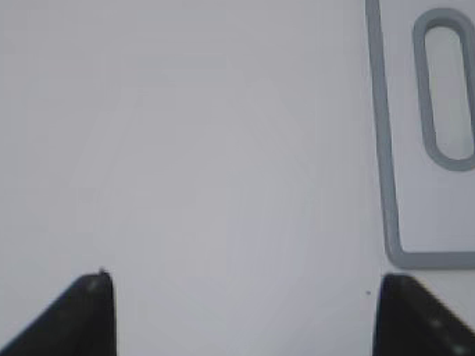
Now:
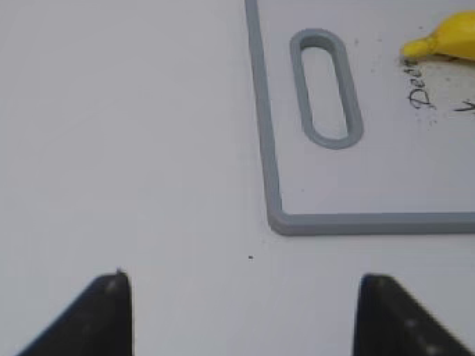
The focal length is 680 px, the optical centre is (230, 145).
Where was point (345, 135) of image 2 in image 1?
[470, 154]
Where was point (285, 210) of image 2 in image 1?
[403, 246]
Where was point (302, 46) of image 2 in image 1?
[426, 29]
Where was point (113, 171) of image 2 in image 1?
[231, 196]
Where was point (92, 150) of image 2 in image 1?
[209, 171]
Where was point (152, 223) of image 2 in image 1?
[270, 255]
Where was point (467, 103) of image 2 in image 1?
out of view
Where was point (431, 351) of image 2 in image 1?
on the gripper
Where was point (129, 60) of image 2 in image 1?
[240, 56]
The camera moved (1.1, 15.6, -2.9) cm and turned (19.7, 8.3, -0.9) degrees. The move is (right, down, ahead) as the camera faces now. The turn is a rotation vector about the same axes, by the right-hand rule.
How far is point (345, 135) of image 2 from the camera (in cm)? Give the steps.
Match in image 1: (470, 154)
Lens distortion: small
With the camera's turn undone = (470, 154) rotated by (-19.7, -8.3, 0.9) degrees = (373, 397)
Disparity in y = 397 − 135 = 262 px
Pixels from centre = 397 − 145 = 252 px
Depth = (focal length × move down − pixels from centre × move ahead) / disparity = (680 × 15.6 − 252 × (-2.9)) / 262 = (10608 − (-730.8)) / 262 = 11338.8 / 262 = 43.3 cm
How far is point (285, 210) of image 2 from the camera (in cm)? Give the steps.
Match in image 1: (403, 246)
Lens distortion: small
With the camera's turn undone = (403, 246) rotated by (-19.7, -8.3, 0.9) degrees = (311, 505)
Disparity in y = 505 − 210 = 295 px
Pixels from centre = 505 − 145 = 360 px
Depth = (focal length × move down − pixels from centre × move ahead) / disparity = (680 × 15.6 − 360 × (-2.9)) / 295 = (10608 − (-1044)) / 295 = 11652 / 295 = 39.5 cm
